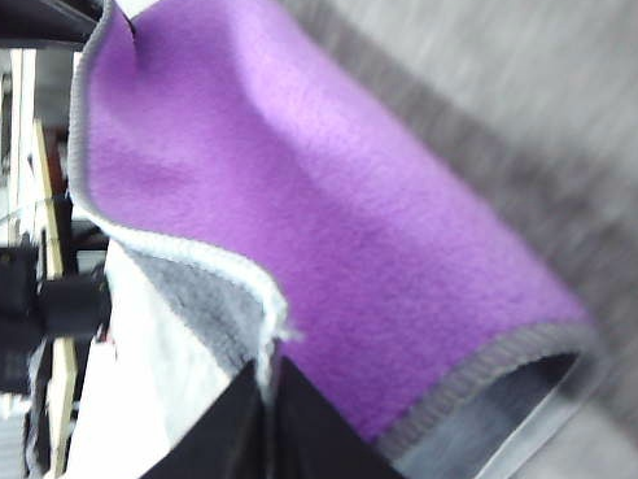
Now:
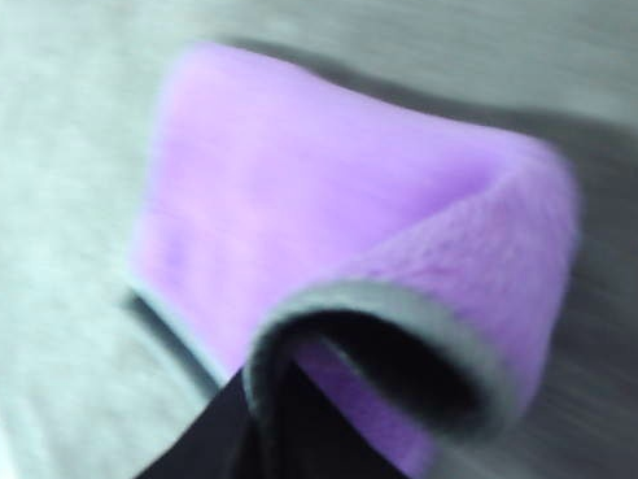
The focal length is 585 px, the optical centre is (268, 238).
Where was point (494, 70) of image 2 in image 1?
[403, 52]
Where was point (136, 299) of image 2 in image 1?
hidden
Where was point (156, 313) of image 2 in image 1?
hidden
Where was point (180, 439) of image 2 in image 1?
on the gripper
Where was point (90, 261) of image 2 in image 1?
hidden
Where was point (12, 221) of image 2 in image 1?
hidden
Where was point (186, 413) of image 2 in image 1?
[220, 285]
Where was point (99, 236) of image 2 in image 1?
hidden
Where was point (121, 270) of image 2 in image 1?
hidden
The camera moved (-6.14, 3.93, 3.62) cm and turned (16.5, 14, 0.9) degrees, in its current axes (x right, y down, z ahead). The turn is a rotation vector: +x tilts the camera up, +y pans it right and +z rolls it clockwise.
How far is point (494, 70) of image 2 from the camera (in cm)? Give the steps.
Match in image 1: (403, 52)
Lens distortion: small
With the camera's turn undone = (403, 52) rotated by (-16.5, -14, -0.9) degrees = (253, 229)
Shift in x = 253 − 494 = -241 px
Pixels from centre = 253 − 268 = -15 px
Depth = (focal length × move right − pixels from centre × move ahead) ÷ shift = (585 × (-6.14) − (-15) × 3.62) ÷ (-241) = (-3591.9 − (-54.3)) ÷ (-241) = -3537.6 ÷ (-241) = 14.7 cm
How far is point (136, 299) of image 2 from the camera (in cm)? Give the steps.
Match in image 1: hidden, so can't triangulate
Estimated depth ≈ 25.4 cm
